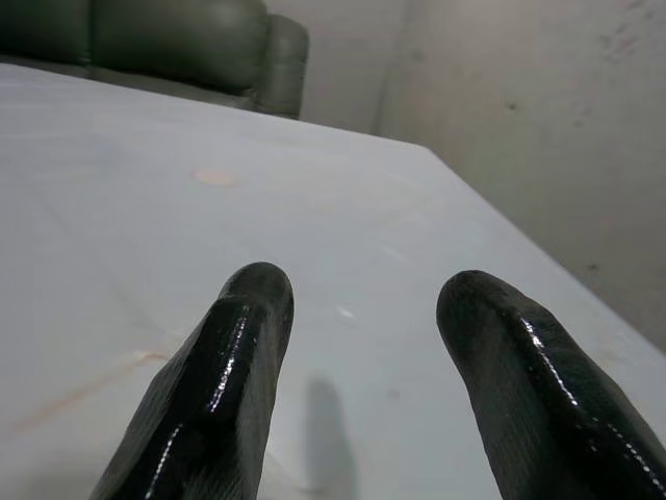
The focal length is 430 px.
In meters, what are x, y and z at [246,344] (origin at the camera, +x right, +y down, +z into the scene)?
(-0.014, 0.015, 0.067)

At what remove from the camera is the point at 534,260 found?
0.444 m

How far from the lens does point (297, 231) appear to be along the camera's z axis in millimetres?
367

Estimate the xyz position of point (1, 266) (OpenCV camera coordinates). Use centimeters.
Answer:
(-18.5, 0.8, 23.2)

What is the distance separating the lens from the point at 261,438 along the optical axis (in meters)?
0.073

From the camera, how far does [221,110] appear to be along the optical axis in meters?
0.728

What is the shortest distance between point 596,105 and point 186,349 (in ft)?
3.045

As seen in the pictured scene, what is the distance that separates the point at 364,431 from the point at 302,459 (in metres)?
0.034

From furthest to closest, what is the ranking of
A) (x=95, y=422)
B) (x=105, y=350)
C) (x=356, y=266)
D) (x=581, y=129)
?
(x=581, y=129), (x=356, y=266), (x=105, y=350), (x=95, y=422)

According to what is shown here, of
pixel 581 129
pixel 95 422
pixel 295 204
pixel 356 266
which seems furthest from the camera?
pixel 581 129

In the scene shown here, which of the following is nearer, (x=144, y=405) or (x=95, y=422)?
(x=144, y=405)

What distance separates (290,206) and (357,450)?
26.8 centimetres

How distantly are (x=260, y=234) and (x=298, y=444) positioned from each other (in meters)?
0.195

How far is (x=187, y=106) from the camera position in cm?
71.9

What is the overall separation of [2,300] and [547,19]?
101.4cm

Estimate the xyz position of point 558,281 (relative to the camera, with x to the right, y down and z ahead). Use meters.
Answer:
(0.214, 0.029, 0.407)

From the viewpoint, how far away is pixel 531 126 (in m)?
0.862

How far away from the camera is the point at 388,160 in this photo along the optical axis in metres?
0.710

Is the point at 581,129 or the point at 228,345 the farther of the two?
the point at 581,129

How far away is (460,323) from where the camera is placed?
93 millimetres

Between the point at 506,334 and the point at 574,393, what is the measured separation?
15 mm

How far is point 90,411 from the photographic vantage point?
17.0 cm
